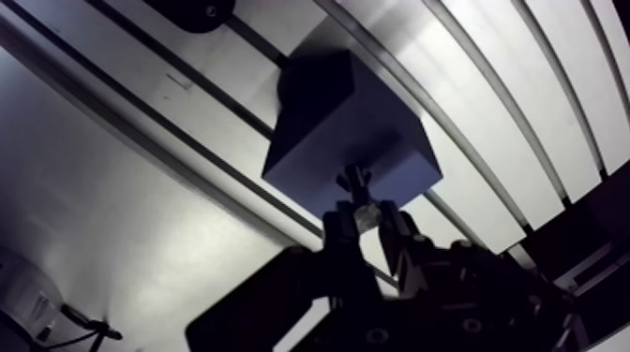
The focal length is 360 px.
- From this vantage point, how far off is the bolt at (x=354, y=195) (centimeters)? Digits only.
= 18.3
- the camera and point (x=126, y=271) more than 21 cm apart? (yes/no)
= yes
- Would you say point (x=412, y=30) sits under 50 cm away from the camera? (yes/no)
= yes
